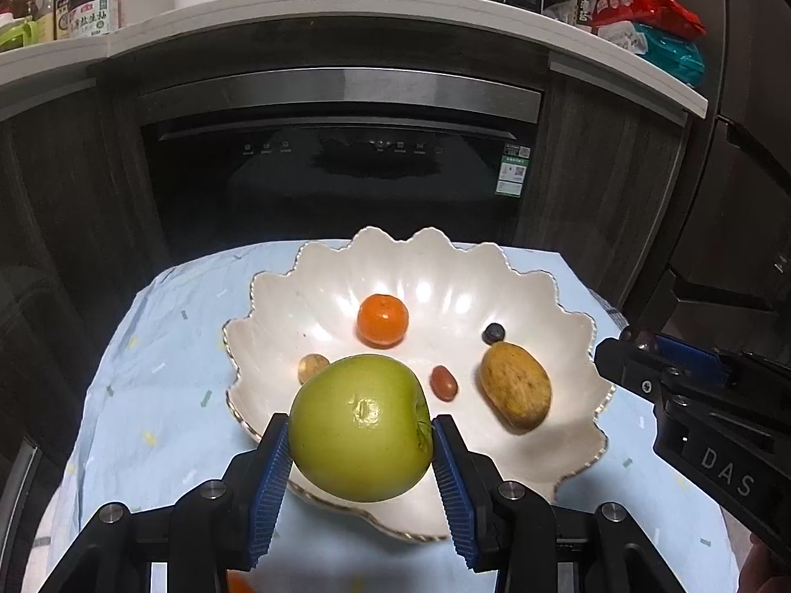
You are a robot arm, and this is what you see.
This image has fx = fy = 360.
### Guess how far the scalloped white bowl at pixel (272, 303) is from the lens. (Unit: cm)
The camera is 28.1 cm from the scalloped white bowl at pixel (272, 303).

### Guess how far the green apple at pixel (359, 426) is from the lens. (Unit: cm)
The camera is 9.1 cm from the green apple at pixel (359, 426).

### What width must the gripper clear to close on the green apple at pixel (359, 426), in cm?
Close to 4.2 cm.

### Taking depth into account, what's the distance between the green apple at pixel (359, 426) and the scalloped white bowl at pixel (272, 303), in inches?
Around 8.2 in, point to point.

